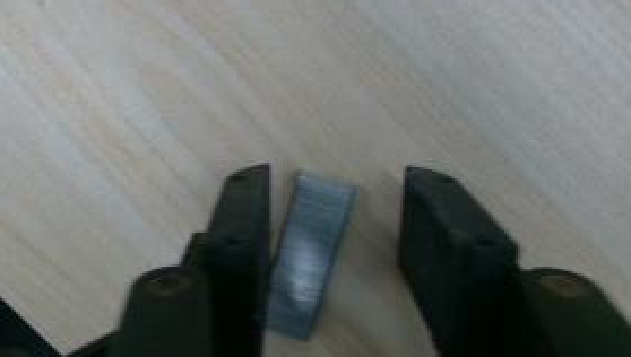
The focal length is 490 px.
Say the depth of point 577,202. Answer in inches. Reply in plain English. -> Looks like 4.5 inches.
Guess how far point 139,82 is from the lens. Answer in inches. Reply in plain English. -> 4.4 inches, roughly.
Find the depth of point 5,23. Answer in inches. Reply in plain English. -> 4.3 inches or so.
Point 82,152: less than 3 inches from camera? (yes/no) -> no
How far is point 381,138 away from point 82,152 in inches? Reply in plain English. -> Somewhere around 2.7 inches.
From the viewpoint of this shot, is point 175,59 under 2 inches away? (yes/no) -> no
